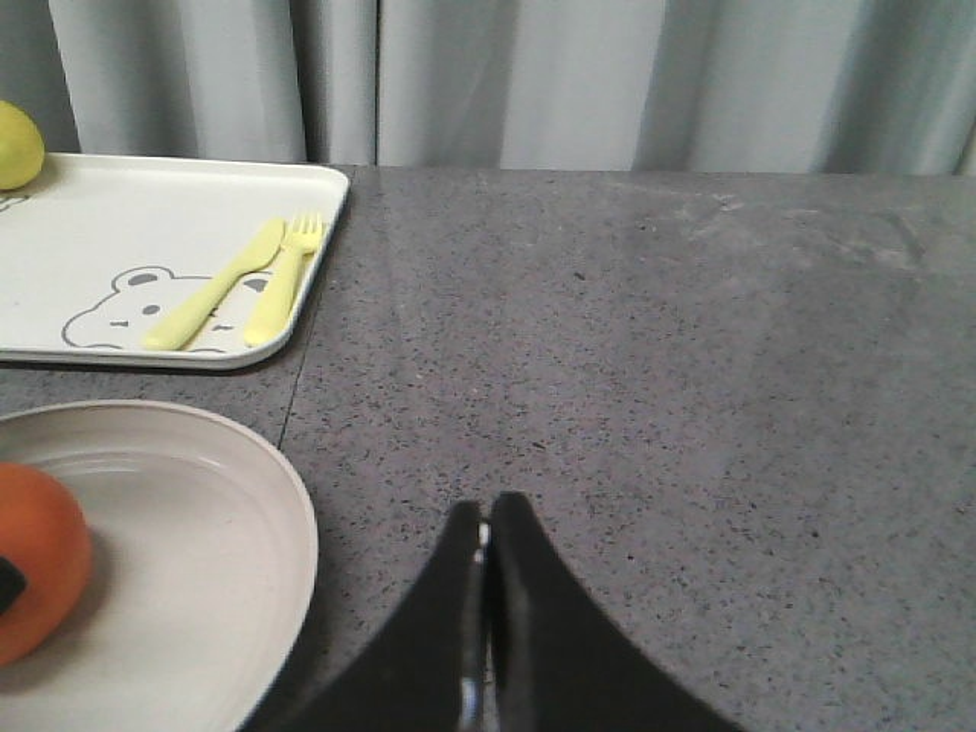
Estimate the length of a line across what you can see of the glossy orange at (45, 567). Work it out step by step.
Actual size: about 5.5 cm
Edges: (45, 475), (45, 638)
Size in the image = 638 - 475 = 163 px
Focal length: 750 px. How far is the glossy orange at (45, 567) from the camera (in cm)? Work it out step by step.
Distance = focal length * actual size / size in the image = 750 * 5.5 / 163 = 25.3 cm
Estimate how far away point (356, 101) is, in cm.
63.0
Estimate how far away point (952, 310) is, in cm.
49.2
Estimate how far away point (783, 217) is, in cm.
60.3
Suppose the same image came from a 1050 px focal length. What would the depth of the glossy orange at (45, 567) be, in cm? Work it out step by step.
Distance = focal length * actual size / size in the image = 1050 * 5.5 / 163 = 35.4 cm
